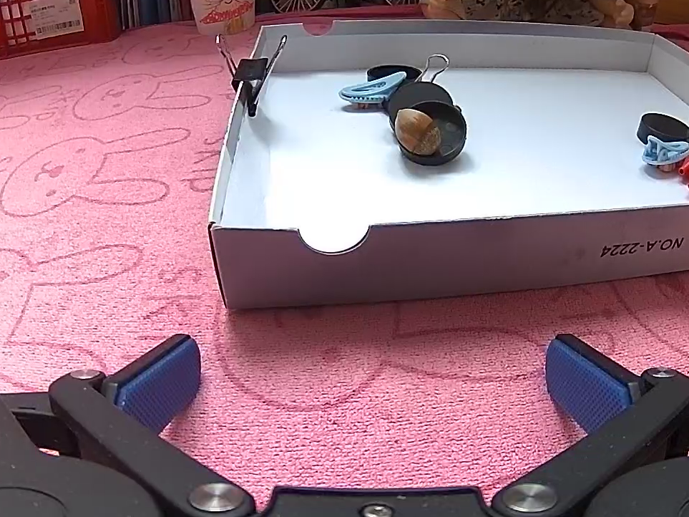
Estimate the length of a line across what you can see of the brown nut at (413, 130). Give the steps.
Physical size: about 2.2 cm
Edges: (394, 123), (440, 141)
Size in the image = sqrt((440 - 394)^2 + (141 - 123)^2) = 49 px
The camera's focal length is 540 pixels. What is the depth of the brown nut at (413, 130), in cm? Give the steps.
Distance = focal length * physical size / size in the image = 540 * 2.2 / 49 = 24.2 cm
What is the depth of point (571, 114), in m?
0.299
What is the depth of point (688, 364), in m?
0.152
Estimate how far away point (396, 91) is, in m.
0.271
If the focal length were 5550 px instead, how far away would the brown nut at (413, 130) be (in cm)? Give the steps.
Distance = focal length * physical size / size in the image = 5550 * 2.2 / 49 = 249.2 cm
